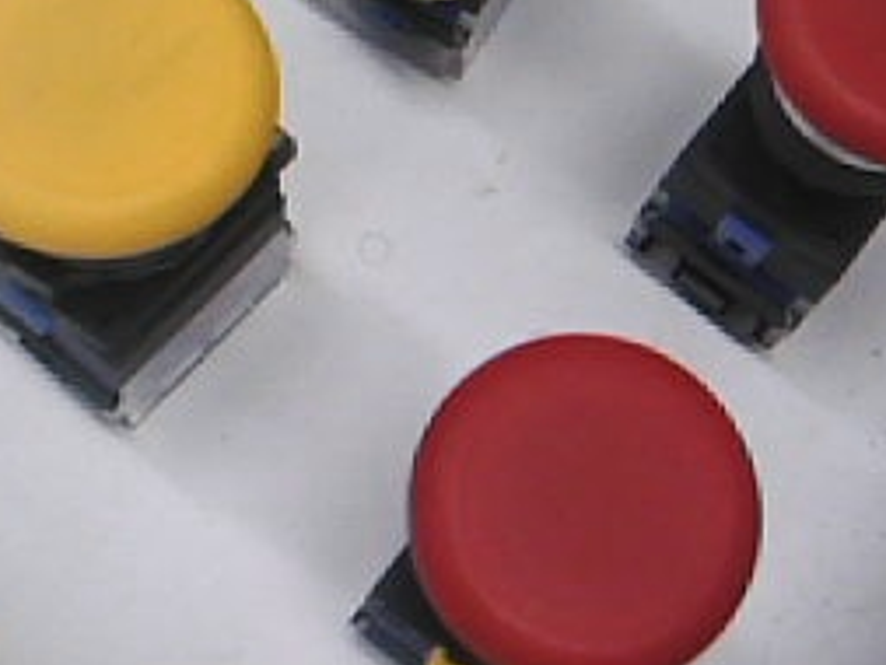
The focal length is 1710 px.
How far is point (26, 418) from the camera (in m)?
0.245
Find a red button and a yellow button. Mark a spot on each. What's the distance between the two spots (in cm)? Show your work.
Red button: pixel (590, 519), depth ≈ 18.0 cm
Yellow button: pixel (99, 82), depth ≈ 18.5 cm
Offset in the image plane ≈ 7.0 cm
Depth offset = 18.5 − 18.0 = 0.5 cm
Distance = √(offset in the image plane² + depth offset²) = √(7.0² + 0.5²) = 7.0 cm
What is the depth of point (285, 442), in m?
0.251
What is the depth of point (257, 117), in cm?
18.9
